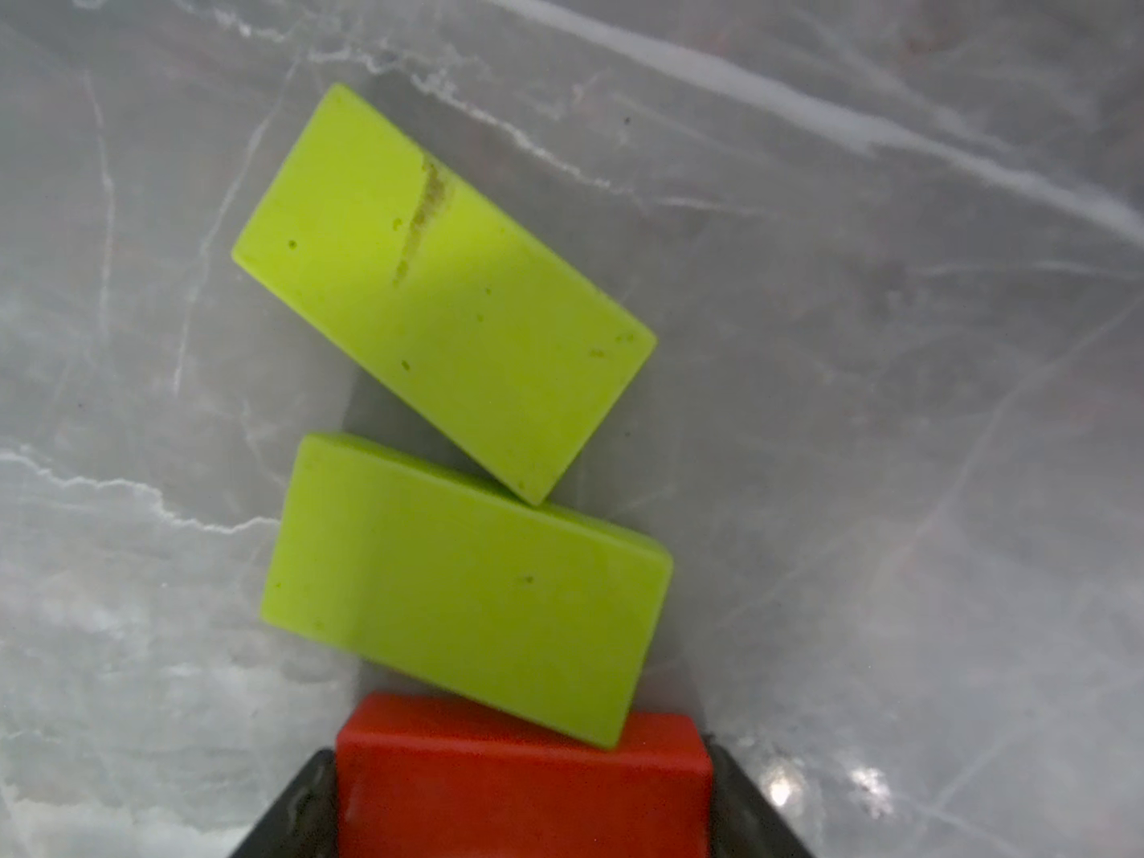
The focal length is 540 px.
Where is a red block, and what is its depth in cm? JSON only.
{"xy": [518, 831], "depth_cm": 8.4}
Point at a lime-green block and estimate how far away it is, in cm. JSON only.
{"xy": [374, 243], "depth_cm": 8.2}
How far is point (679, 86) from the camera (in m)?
0.088
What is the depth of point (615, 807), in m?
0.083
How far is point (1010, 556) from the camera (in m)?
0.089
